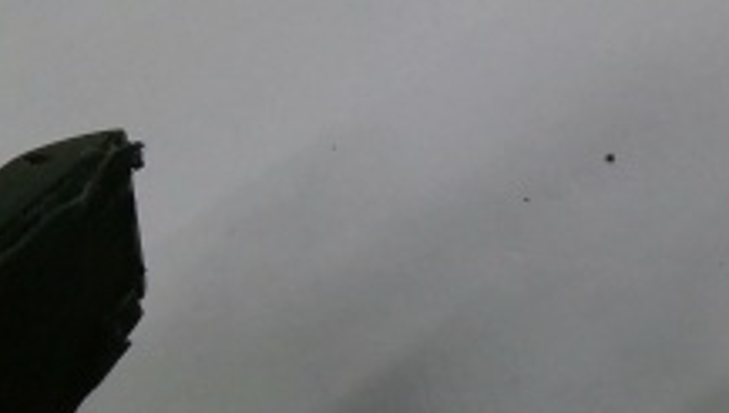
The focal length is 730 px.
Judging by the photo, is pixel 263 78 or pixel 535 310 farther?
pixel 263 78

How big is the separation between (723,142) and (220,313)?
9.9cm

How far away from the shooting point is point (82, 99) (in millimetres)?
173

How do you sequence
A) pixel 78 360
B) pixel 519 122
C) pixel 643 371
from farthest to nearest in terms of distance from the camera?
pixel 519 122 → pixel 643 371 → pixel 78 360

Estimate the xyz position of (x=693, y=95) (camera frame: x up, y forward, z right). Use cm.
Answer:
(2.1, 13.3, 6.3)

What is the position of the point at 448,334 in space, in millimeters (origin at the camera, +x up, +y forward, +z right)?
(-22, 128, 15)

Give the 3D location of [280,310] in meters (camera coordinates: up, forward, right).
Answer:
(-0.019, 0.138, -0.015)

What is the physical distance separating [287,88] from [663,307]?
8.8cm

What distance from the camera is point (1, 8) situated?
0.194m

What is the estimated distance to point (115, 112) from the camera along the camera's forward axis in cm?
16.9

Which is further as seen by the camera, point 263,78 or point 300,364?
point 263,78

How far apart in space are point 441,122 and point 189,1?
0.241 ft

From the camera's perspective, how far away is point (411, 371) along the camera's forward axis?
0.416 ft

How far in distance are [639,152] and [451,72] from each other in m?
0.042

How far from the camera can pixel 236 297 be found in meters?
0.141

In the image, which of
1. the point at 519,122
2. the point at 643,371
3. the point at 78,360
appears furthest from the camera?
the point at 519,122

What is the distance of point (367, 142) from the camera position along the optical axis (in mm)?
148

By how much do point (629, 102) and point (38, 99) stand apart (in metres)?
0.133

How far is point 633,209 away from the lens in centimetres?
12.7

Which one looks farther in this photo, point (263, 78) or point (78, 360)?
point (263, 78)

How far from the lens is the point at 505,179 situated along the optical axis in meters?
0.137

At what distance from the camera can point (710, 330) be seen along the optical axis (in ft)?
0.379

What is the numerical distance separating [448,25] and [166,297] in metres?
0.080
